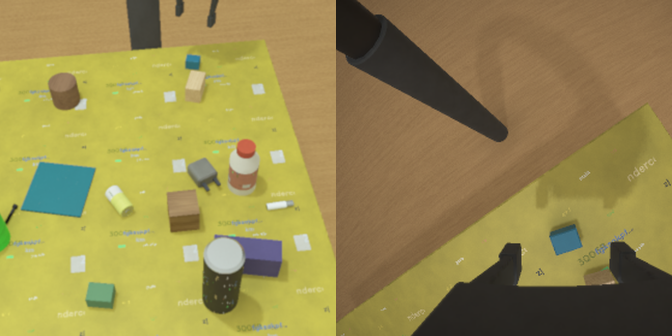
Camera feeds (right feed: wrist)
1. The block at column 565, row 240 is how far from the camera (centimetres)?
23.1 cm
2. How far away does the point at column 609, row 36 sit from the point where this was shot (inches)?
42.6 in
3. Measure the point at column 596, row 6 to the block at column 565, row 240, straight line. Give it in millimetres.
1378 mm
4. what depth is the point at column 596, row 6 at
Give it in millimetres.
1101 mm
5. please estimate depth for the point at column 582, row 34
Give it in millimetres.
1114 mm
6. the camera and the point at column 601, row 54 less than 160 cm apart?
Yes
